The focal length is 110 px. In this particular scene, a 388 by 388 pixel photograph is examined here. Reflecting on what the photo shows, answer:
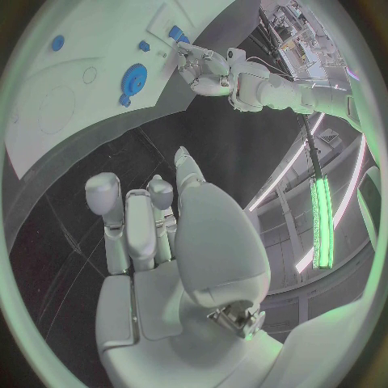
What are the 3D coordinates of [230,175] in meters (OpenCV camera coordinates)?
(0.458, -0.162, 1.169)

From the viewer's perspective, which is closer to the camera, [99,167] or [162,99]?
[162,99]

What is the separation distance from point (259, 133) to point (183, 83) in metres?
0.94

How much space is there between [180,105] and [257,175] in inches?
41.30

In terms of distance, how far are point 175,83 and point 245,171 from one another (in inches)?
41.63

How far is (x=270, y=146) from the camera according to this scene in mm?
965

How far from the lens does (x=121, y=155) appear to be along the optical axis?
70.9 centimetres

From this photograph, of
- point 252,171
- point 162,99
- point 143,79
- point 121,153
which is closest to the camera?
point 143,79

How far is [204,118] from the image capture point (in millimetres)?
921

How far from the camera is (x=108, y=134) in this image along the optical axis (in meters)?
0.23

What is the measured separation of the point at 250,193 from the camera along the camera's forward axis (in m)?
1.25

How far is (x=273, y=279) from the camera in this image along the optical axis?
1.79 meters

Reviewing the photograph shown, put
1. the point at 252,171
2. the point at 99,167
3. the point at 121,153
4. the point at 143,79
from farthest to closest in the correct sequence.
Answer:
the point at 252,171
the point at 121,153
the point at 99,167
the point at 143,79

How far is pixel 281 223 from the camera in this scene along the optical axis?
2.14m

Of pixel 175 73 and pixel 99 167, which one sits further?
pixel 99 167

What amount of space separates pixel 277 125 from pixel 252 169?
1.623 feet

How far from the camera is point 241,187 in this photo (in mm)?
1220

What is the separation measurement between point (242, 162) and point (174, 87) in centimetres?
97.4

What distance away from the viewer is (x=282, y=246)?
1998 mm

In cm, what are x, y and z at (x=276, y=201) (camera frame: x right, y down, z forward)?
(234.5, 17.3, 242.5)

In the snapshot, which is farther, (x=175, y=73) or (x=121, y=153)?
(x=121, y=153)

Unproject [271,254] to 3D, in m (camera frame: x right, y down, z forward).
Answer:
(2.047, 1.223, 2.137)

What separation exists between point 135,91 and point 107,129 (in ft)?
0.35
